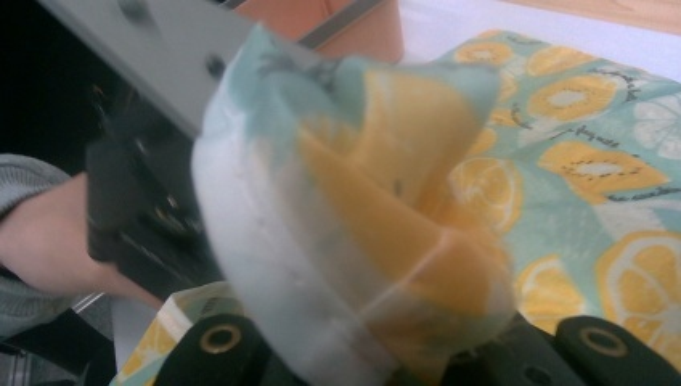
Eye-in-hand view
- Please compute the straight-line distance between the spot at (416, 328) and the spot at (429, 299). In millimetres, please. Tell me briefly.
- Looks like 6 mm.
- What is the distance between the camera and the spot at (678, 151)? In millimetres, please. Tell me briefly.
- That's 193 mm.
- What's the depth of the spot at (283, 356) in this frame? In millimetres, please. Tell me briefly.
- Depth: 63 mm.
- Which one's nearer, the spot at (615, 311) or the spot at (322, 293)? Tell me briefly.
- The nearer one is the spot at (322, 293).
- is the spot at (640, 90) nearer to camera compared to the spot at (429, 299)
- Nope.
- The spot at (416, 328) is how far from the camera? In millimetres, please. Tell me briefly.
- That's 61 mm.
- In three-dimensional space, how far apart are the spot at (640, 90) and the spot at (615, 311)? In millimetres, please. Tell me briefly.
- approx 149 mm
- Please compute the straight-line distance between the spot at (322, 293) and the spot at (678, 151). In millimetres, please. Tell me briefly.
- I'd say 236 mm.
